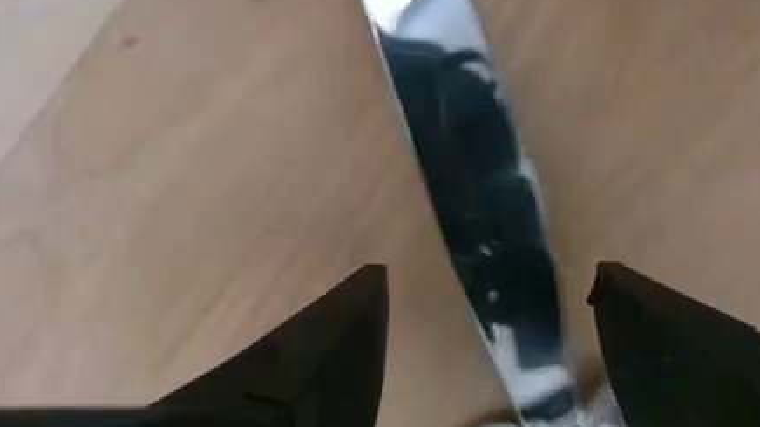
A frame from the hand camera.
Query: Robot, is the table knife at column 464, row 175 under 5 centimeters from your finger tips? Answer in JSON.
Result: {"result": true}
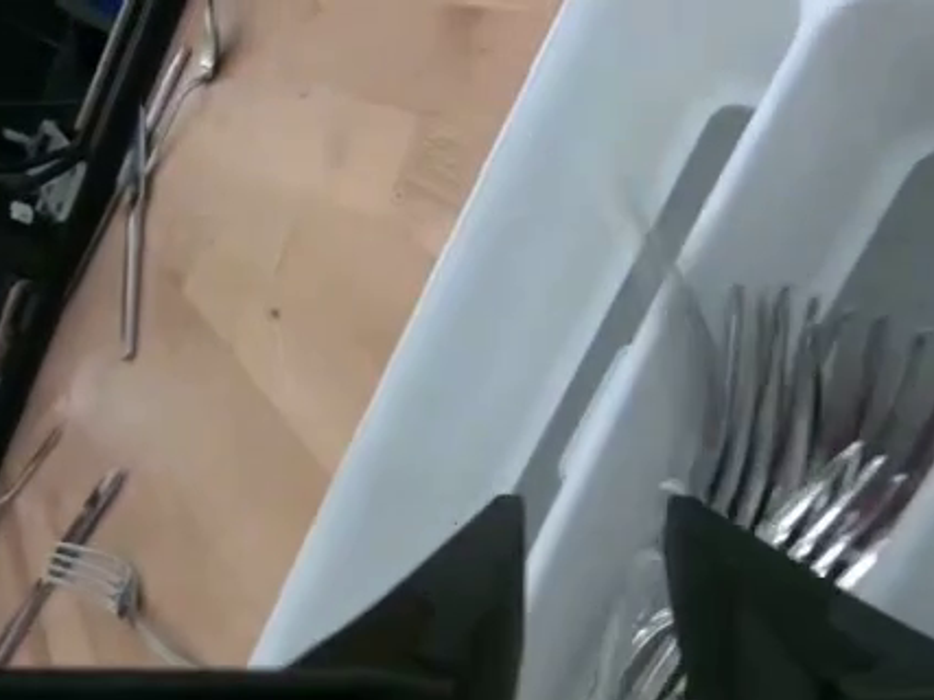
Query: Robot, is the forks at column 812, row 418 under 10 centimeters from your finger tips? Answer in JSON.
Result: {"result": true}
